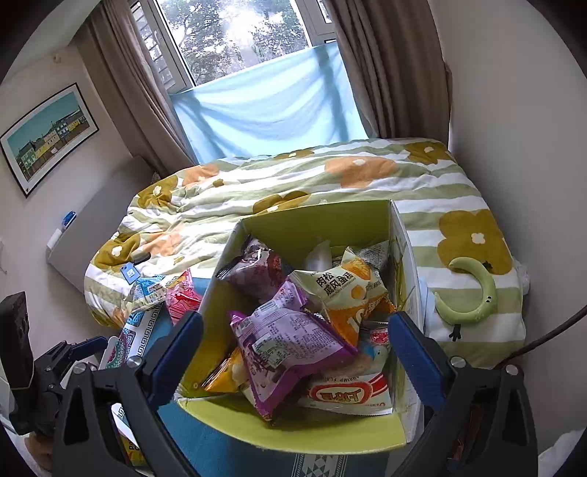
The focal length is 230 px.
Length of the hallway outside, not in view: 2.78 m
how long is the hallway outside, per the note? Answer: 2.78 m
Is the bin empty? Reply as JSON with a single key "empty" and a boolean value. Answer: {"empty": false}
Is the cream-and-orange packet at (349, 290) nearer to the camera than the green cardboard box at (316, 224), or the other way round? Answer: the cream-and-orange packet
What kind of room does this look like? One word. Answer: Bedroom
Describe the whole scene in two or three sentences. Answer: A black gripper reaches in from the bottom of the frame toward an open olive-green bin full of snack packets. More packets lie to the left of the bin, and behind it is a bed with a striped, floral-patterned cover. A window with brown curtains and a light blue cloth is at the back, and a framed picture hangs on the left wall.
